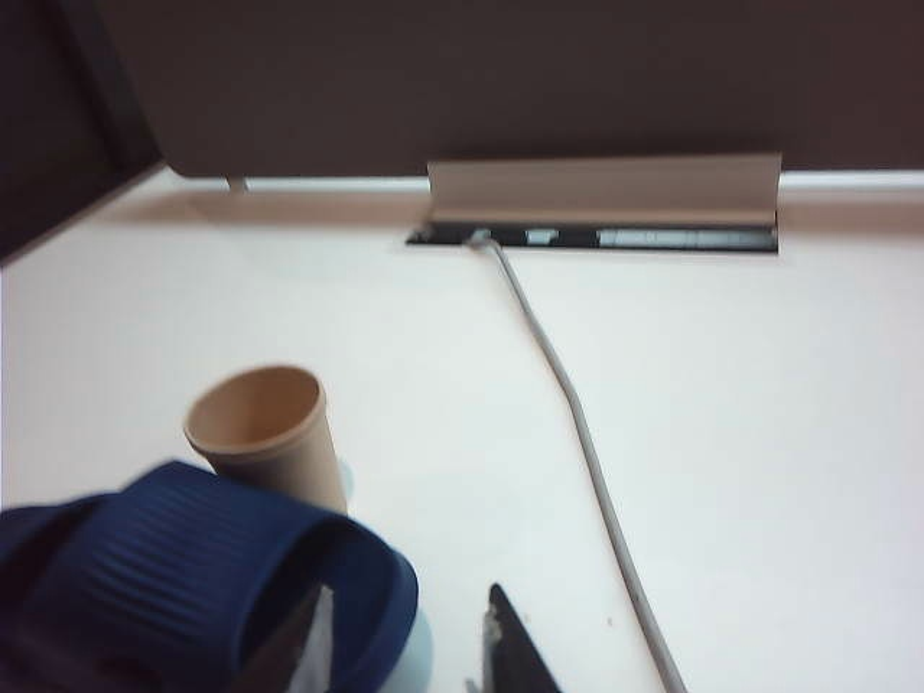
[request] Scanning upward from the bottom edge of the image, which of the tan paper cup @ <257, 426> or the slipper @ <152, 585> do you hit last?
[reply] The tan paper cup.
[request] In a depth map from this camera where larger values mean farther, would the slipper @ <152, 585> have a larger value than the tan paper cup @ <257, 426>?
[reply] No.
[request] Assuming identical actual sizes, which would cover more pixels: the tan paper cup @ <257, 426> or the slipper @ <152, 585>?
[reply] The slipper.
